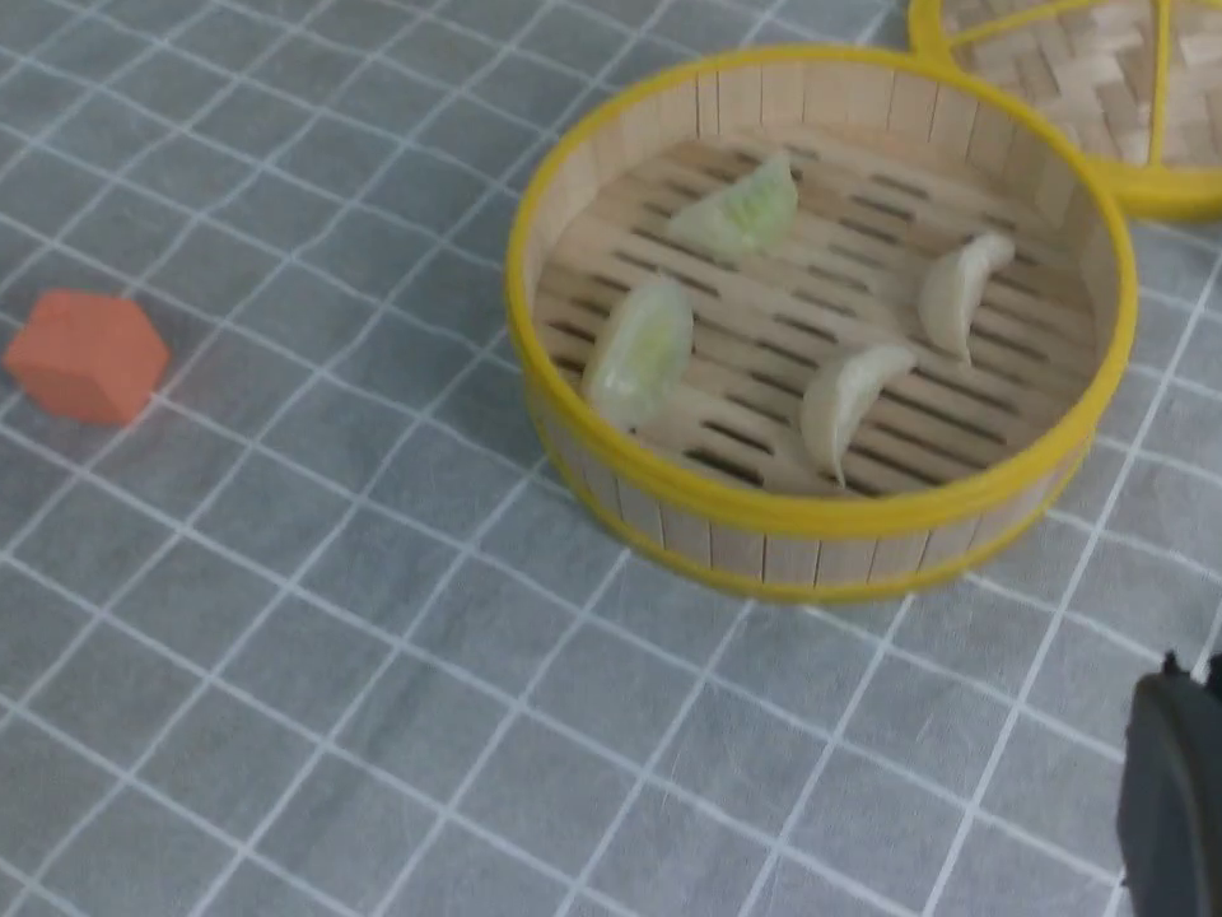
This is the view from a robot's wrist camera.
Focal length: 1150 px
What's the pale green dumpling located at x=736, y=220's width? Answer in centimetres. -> 2.9 centimetres
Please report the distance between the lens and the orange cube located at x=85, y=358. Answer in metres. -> 0.408 metres
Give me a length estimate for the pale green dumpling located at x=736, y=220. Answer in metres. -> 0.048 metres
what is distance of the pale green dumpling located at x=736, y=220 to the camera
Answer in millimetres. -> 459 millimetres
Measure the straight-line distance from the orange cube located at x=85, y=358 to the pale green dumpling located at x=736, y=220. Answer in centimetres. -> 24.1 centimetres
